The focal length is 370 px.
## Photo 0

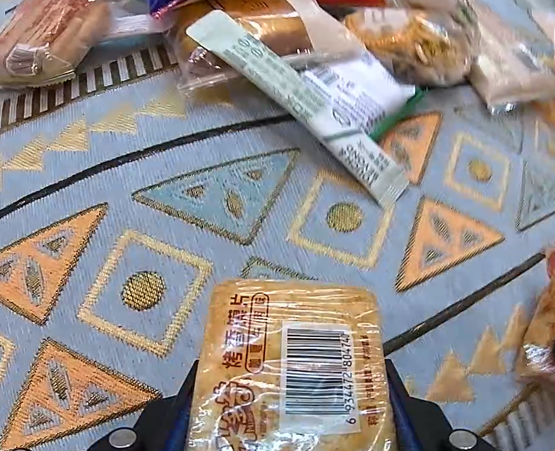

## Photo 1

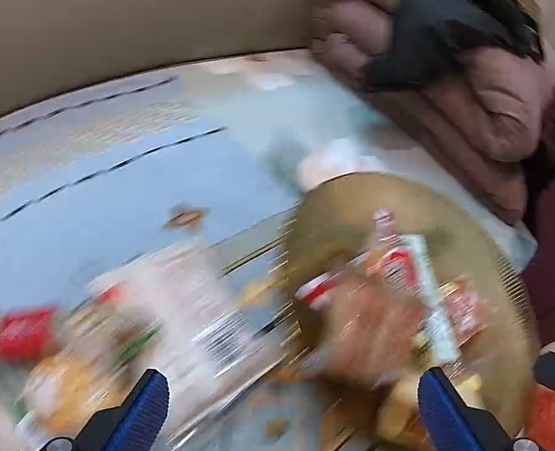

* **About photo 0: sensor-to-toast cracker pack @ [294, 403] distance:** 8.6 centimeters
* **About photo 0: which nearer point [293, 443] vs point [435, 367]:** point [293, 443]
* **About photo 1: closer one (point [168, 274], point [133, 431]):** point [133, 431]
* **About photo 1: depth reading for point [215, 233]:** 32.5 centimeters
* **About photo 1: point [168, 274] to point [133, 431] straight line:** 18.6 centimeters
